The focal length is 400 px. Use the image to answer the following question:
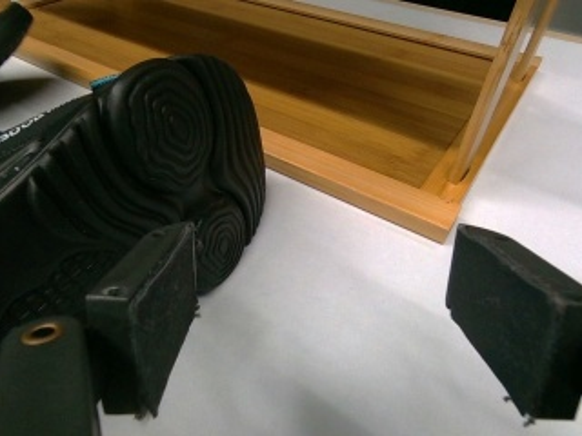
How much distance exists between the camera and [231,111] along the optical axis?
0.148 m

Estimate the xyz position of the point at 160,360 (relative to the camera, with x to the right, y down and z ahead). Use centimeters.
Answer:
(-2.5, 2.8, 7.5)

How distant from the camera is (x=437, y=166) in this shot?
21.1cm

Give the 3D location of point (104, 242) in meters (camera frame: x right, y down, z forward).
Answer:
(-0.053, 0.007, 0.111)

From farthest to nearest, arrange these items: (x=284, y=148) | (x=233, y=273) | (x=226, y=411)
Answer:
(x=284, y=148)
(x=233, y=273)
(x=226, y=411)

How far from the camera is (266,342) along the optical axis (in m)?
0.148

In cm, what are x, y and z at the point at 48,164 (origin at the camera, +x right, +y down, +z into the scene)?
(-5.9, -1.3, 9.4)

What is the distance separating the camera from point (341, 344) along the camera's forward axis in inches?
5.82

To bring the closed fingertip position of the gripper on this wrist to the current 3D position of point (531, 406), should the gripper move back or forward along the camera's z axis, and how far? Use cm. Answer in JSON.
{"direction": "back", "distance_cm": 4.0}

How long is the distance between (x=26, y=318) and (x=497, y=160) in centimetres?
23.4

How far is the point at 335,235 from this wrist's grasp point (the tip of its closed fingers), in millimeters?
75

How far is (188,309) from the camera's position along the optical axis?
0.093 metres

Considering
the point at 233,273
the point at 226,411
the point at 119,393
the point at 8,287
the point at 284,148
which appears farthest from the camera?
the point at 284,148

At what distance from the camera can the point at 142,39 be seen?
33.6 centimetres

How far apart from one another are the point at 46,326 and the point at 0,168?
0.058 m

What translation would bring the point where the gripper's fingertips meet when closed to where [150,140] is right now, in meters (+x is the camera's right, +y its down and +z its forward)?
(-0.047, -0.031, 0.000)

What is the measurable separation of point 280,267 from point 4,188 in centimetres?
10.8

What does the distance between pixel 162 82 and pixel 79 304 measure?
0.214 feet

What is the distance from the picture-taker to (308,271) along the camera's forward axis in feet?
0.563

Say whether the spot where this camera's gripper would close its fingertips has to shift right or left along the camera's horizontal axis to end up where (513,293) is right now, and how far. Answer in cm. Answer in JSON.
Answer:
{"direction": "right", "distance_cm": 3.7}

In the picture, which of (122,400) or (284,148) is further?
(284,148)

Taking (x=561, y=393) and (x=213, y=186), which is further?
(x=213, y=186)

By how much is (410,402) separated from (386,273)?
0.054m

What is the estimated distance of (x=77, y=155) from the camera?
9.9cm

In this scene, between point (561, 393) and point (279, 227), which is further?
point (279, 227)

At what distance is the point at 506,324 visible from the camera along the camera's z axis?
0.080 meters

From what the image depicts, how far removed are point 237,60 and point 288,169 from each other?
0.464 feet
